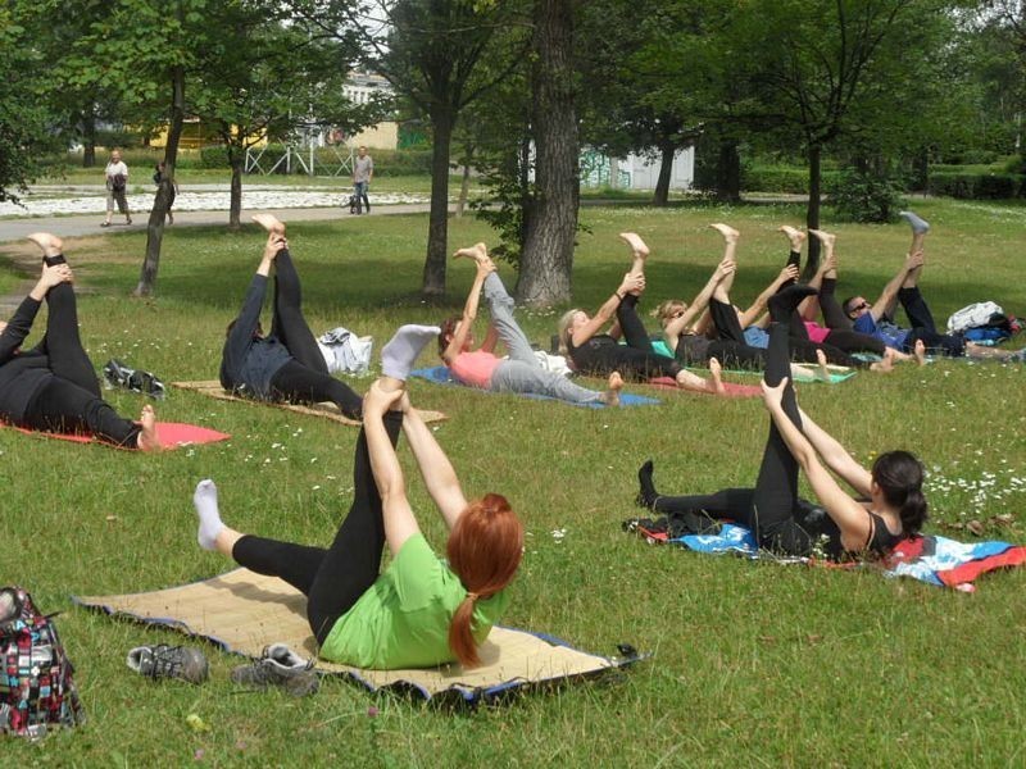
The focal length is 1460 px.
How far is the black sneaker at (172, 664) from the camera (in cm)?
564.1
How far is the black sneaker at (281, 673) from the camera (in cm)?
550.8
